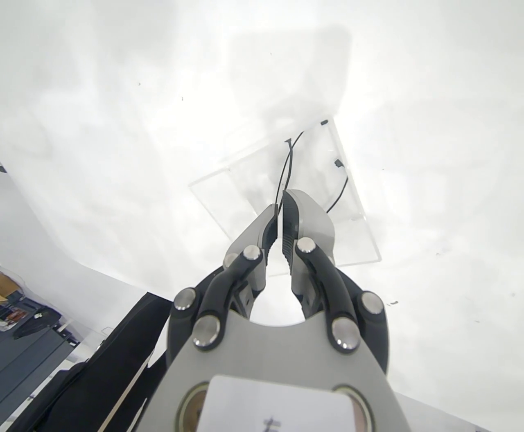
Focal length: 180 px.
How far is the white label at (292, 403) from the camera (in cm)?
4.7
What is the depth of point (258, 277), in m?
0.08
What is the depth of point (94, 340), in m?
3.62
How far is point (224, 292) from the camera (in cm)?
6.9
